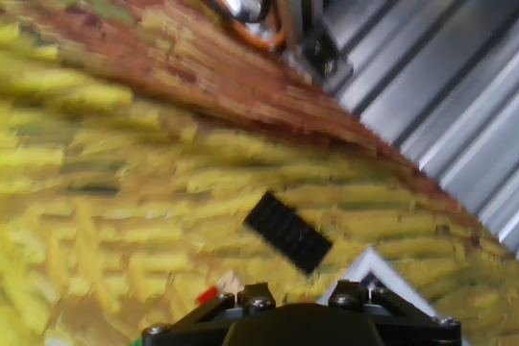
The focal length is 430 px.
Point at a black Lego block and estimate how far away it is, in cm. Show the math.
Pixel: (273, 220)
Endpoints: (256, 205), (321, 260)
Size in the image = sqrt((321 - 256)^2 + (260 - 205)^2) = 85 px
Real size ≈ 6.4 cm
Depth = focal length * real size / size in the image = 430 * 6.4 / 85 = 32.4 cm
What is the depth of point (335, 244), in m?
0.327
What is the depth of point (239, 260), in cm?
32.6
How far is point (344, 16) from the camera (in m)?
0.344
